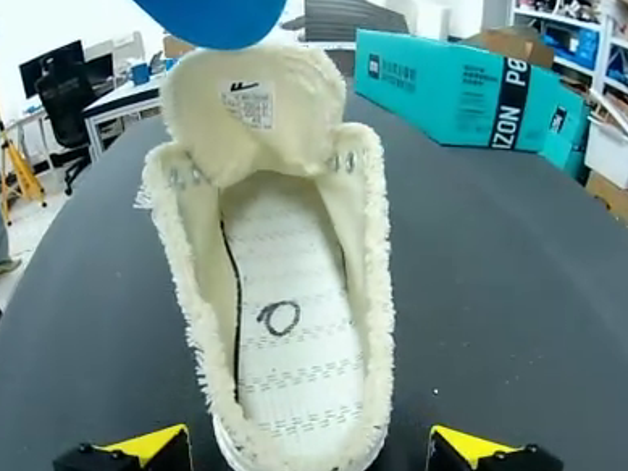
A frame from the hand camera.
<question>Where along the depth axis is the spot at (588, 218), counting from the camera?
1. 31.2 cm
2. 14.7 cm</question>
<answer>1</answer>
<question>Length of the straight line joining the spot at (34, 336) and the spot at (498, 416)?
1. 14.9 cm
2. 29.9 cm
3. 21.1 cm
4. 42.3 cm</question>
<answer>2</answer>
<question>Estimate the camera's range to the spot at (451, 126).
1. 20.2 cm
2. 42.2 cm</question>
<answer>2</answer>
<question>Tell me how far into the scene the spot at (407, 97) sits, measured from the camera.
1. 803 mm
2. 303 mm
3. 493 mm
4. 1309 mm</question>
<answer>3</answer>
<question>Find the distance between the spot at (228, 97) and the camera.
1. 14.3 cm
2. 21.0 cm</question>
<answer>1</answer>
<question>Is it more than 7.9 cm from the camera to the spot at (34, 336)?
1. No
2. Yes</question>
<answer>2</answer>
